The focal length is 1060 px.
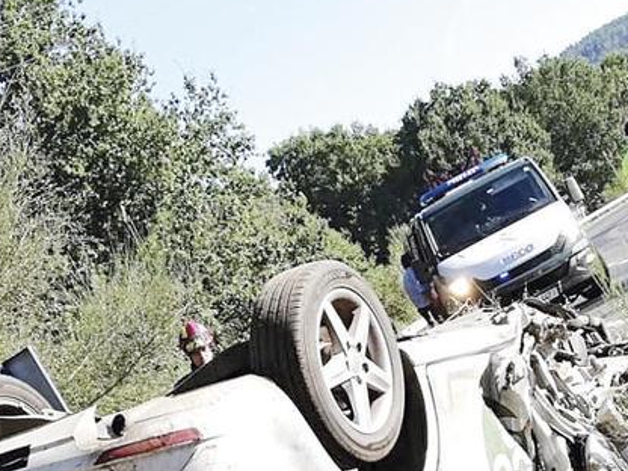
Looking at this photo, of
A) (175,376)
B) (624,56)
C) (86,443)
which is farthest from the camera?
(624,56)

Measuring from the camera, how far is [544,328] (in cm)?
498

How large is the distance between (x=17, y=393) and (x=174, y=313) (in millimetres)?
11145

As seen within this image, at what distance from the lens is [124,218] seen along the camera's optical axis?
25234 millimetres

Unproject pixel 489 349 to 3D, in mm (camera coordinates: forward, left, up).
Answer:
(4259, -710, -459)

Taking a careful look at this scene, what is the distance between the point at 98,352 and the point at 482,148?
157 ft

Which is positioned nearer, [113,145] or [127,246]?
[127,246]

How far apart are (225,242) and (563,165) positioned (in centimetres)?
4014

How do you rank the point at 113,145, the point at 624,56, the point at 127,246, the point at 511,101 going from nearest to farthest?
the point at 127,246 → the point at 113,145 → the point at 511,101 → the point at 624,56

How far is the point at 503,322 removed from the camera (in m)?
4.69

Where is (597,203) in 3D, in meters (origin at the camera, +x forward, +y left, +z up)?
(42.57, -11.52, 1.32)

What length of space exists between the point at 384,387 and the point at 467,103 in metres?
59.4

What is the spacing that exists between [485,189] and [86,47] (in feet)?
63.2

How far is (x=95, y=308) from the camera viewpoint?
14439 mm

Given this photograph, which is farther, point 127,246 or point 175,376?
point 127,246

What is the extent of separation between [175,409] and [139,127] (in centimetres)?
2433

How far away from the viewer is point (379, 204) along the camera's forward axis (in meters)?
71.2

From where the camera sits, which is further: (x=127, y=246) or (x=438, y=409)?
(x=127, y=246)

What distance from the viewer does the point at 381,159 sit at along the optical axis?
242 feet

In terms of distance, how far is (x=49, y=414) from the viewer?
13.8 ft

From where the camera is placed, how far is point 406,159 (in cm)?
6655

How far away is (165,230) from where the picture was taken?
2558 centimetres

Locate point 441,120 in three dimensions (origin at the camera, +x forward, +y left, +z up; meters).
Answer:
(62.22, -7.58, 6.86)
